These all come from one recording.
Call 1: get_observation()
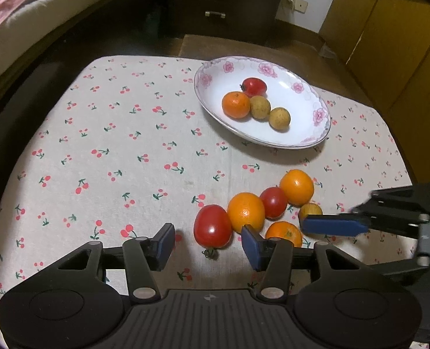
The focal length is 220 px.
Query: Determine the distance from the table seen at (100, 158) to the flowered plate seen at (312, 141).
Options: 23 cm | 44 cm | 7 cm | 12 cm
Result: 23 cm
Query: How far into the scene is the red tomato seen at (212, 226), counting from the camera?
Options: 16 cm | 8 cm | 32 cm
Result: 16 cm
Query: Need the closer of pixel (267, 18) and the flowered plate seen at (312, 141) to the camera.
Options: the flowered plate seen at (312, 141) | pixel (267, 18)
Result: the flowered plate seen at (312, 141)
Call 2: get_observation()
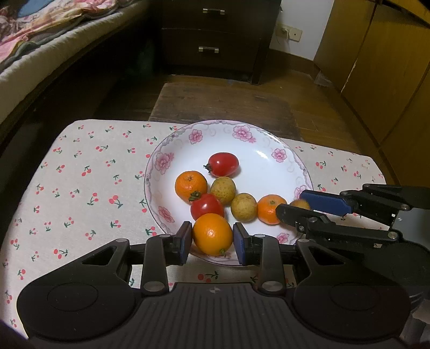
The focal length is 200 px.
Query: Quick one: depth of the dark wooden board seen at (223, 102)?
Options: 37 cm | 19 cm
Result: 37 cm
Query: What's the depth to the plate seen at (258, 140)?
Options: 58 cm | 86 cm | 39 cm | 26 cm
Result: 26 cm
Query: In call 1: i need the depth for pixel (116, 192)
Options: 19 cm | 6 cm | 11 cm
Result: 19 cm
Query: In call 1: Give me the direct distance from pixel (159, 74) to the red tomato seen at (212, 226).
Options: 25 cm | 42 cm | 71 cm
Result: 25 cm
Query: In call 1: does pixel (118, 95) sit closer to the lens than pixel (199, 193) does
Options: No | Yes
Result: No
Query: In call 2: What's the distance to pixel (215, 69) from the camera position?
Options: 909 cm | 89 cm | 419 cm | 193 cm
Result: 89 cm
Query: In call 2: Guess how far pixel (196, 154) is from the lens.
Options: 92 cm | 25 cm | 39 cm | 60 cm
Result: 25 cm
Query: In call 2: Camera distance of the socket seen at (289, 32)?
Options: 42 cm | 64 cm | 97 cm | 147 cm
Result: 97 cm
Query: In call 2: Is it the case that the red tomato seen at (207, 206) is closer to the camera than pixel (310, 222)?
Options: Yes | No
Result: No
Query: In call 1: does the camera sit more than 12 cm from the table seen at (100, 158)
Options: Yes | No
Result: Yes
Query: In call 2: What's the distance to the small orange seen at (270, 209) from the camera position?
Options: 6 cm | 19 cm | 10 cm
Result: 19 cm
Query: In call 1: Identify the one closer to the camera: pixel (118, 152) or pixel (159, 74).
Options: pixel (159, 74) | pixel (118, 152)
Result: pixel (118, 152)
